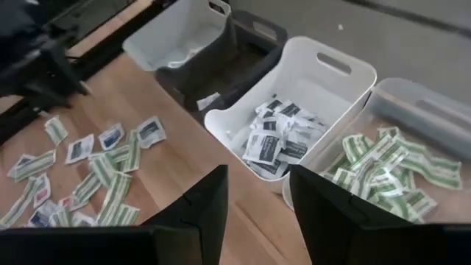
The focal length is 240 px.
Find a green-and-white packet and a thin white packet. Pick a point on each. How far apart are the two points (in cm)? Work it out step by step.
Green-and-white packet: pixel (37, 165), depth: about 46.6 cm
Thin white packet: pixel (151, 132), depth: about 42.8 cm
Gap in the image plane: about 25.1 cm
Depth gap = 46.6 - 42.8 = 3.8 cm
Total distance = sqrt(gap in the image plane^2 + depth gap^2) = sqrt(25.1^2 + 3.8^2) = 25.4 cm
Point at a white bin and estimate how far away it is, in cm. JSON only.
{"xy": [326, 89], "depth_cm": 37.6}
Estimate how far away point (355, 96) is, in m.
0.338
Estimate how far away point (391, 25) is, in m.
1.506
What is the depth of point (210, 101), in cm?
42.8
